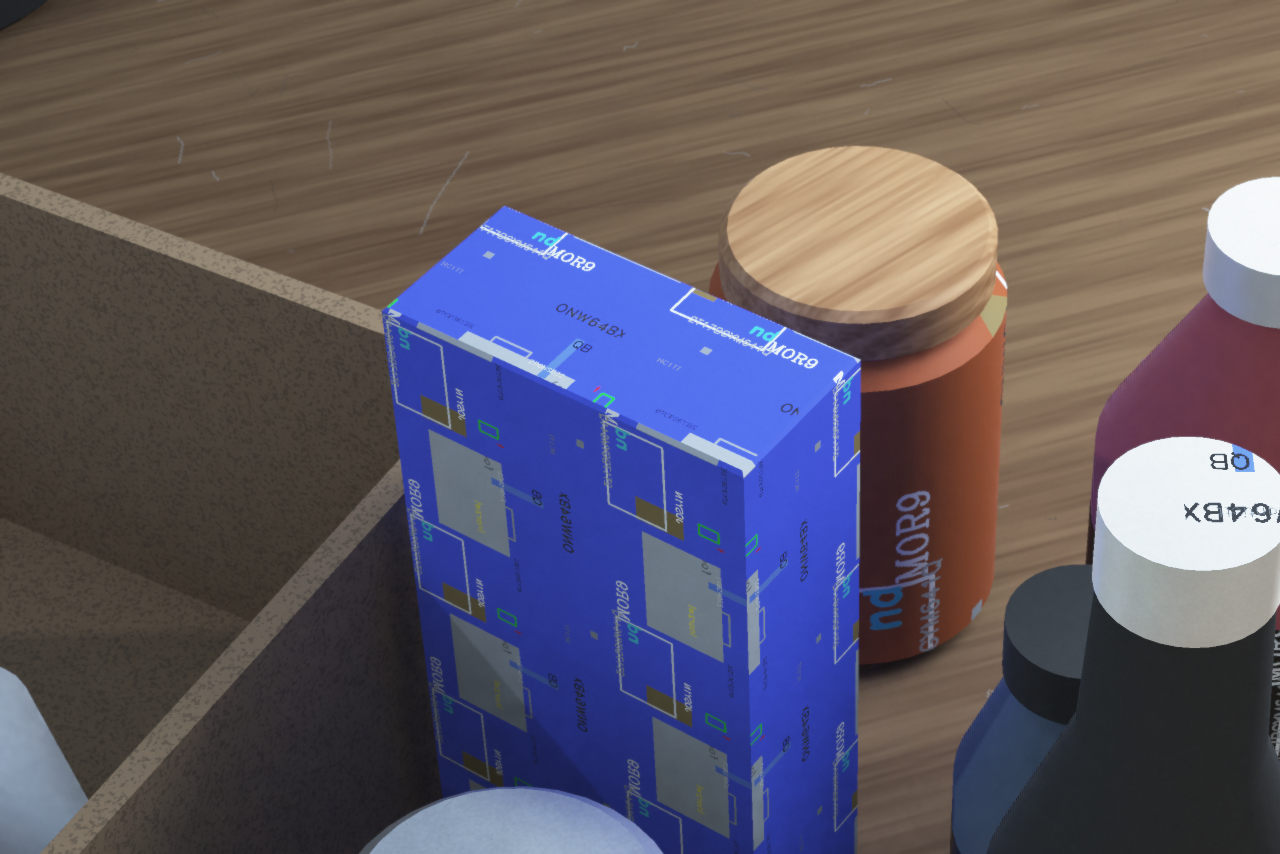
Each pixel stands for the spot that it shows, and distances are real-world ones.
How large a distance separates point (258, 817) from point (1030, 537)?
9.74 inches

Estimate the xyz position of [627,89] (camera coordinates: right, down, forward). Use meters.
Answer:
(-0.004, -0.102, 0.970)

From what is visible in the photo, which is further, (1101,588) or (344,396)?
(344,396)

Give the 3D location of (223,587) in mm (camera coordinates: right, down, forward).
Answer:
(-104, 40, 803)

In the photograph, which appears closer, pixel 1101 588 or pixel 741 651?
pixel 1101 588

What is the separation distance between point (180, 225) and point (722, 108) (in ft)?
0.542

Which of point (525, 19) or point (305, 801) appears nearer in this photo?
point (305, 801)

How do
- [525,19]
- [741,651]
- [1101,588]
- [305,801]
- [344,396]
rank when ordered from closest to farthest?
[1101,588] → [741,651] → [305,801] → [344,396] → [525,19]

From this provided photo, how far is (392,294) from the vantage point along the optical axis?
0.903 m

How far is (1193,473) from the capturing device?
1.648 feet

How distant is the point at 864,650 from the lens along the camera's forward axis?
0.779 m

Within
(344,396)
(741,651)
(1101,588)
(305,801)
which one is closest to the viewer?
(1101,588)

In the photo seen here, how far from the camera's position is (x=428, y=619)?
0.669 m

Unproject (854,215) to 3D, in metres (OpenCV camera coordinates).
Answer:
(0.049, -0.049, 0.737)

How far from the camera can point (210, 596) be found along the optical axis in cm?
80.9

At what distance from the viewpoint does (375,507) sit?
66.5 cm

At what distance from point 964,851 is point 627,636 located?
3.12 inches

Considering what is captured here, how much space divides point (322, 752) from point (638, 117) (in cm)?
33.5

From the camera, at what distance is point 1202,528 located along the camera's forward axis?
0.493 meters

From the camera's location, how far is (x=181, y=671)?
79.4 centimetres

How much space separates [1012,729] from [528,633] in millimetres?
102

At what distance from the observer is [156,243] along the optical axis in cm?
73.3
